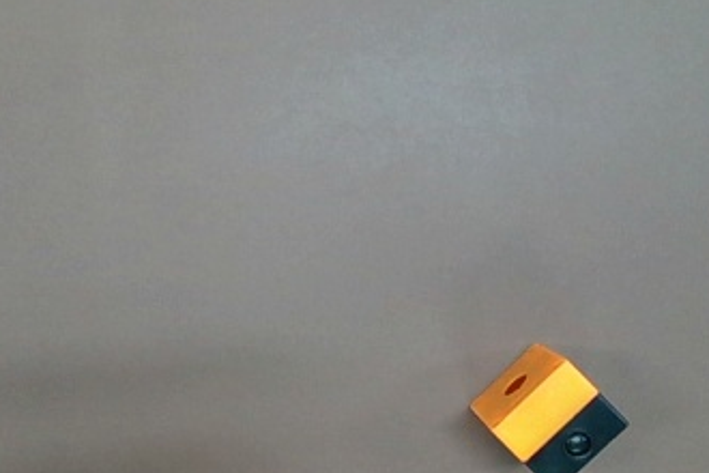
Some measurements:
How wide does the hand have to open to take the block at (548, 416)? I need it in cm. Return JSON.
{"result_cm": 8.9}
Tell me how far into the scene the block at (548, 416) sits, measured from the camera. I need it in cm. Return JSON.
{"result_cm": 57.0}
